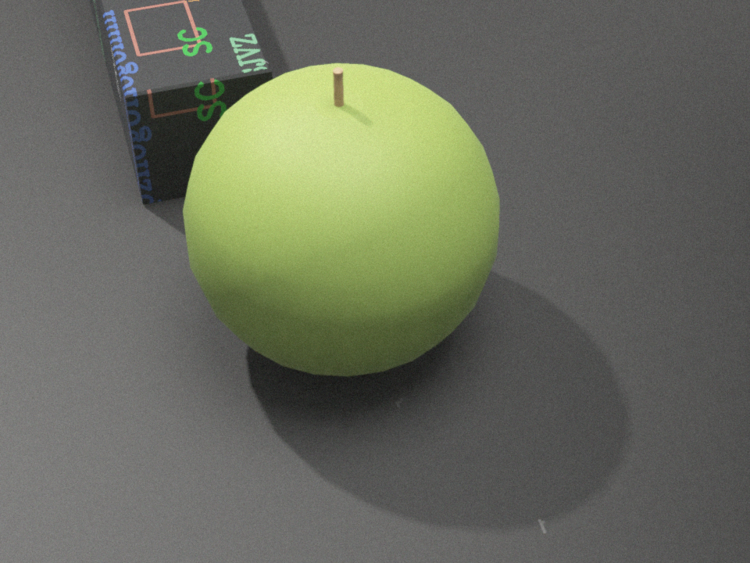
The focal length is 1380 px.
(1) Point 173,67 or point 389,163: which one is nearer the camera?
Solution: point 389,163
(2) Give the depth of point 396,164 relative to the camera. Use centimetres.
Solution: 33.3
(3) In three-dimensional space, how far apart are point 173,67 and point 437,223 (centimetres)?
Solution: 11.7
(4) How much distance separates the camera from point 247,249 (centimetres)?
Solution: 33.5
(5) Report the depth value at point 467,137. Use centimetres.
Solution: 35.3
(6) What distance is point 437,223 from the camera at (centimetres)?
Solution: 33.5
